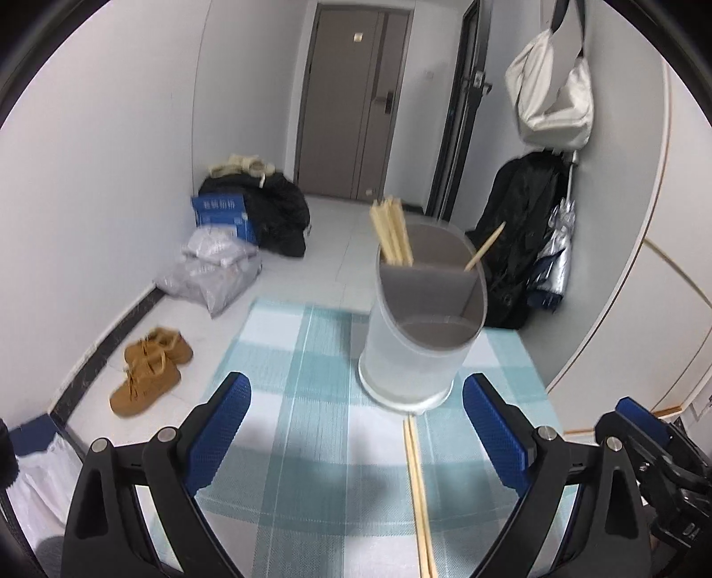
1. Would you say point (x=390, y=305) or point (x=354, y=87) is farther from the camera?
Point (x=354, y=87).
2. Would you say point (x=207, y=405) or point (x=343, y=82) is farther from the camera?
Point (x=343, y=82).
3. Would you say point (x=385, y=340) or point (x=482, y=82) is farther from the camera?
Point (x=482, y=82).
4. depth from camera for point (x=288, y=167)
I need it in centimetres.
229 centimeters.
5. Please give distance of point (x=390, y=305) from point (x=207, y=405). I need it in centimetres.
21 centimeters.
